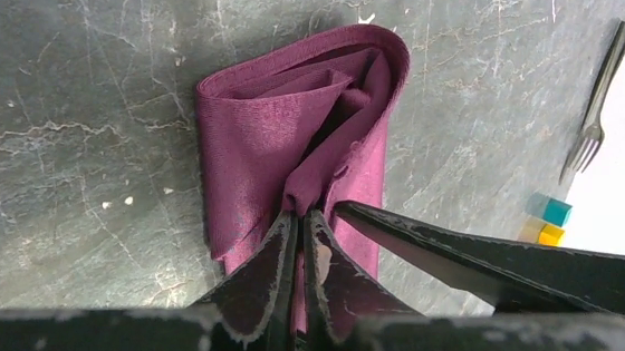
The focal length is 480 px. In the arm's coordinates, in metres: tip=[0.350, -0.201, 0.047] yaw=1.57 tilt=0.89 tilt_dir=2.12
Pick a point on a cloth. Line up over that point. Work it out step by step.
Cloth: pixel (292, 107)
Going straight down, the gripper lands at: (251, 193)
Offset right in the image ≈ 0.016 m
Offset up in the image ≈ 0.028 m
Image right, in the arm's axes = (cos(yaw), sin(yaw)) = (cos(1.57), sin(1.57)) = (0.001, 1.000)
Image up, in the arm's axes = (-sin(yaw), cos(yaw)) = (-1.000, 0.001)
Move = offset right × image right + offset up × image up = 0.016 × (0.001, 1.000) + 0.028 × (-1.000, 0.001) = (-0.028, 0.016) m
Target = tip + move = (0.350, -0.201) + (-0.028, 0.016) = (0.322, -0.185) m
Length of the move = √((-0.028)² + 0.016²) = 0.032 m
Lined up before the move (within 0.02 m)? 0.032 ≥ 0.02, so no
